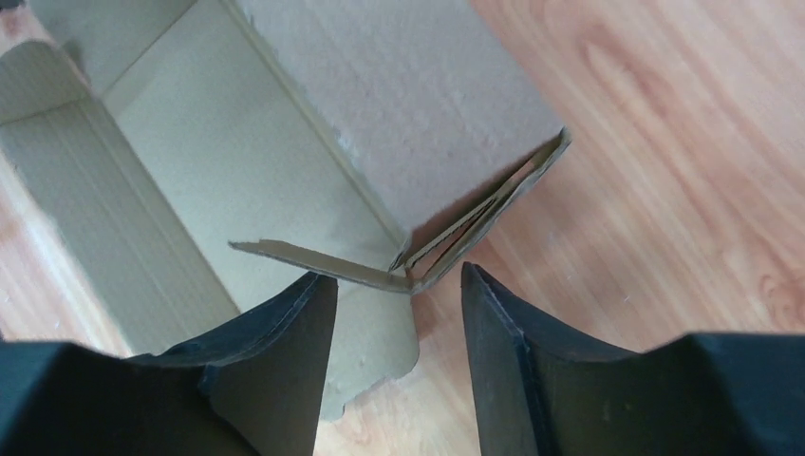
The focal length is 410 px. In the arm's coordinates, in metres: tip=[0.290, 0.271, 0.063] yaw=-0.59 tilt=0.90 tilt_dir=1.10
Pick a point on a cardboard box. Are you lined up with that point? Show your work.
Cardboard box: pixel (182, 147)
Going straight down, the gripper lands at: (402, 264)
Gap right in the image ≈ -0.119 m
Gap up in the image ≈ 0.061 m
Image right, in the arm's axes = (cos(yaw), sin(yaw)) = (cos(-0.59), sin(-0.59)) = (0.831, -0.556)
Image up, in the arm's axes = (-sin(yaw), cos(yaw)) = (0.556, 0.831)
Move = gap right · image right + gap up · image up = -0.119 · (0.831, -0.556) + 0.061 · (0.556, 0.831) = (-0.065, 0.117) m
Goal = tip + move = (0.290, 0.271) + (-0.065, 0.117) = (0.225, 0.388) m
Distance to move = √((-0.065)² + 0.117²) = 0.134 m
Lined up (within 0.02 m)? 0.134 ≥ 0.02, so no
